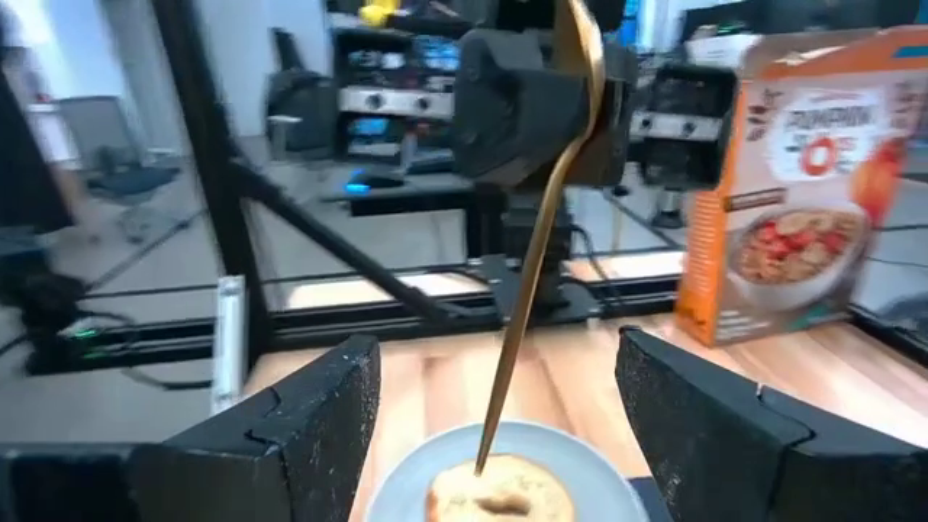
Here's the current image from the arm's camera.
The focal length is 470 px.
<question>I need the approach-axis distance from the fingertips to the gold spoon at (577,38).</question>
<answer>Roughly 5.6 cm ahead of the tips.</answer>
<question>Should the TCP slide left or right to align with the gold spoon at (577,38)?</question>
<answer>Right for the gold spoon at (577,38).</answer>
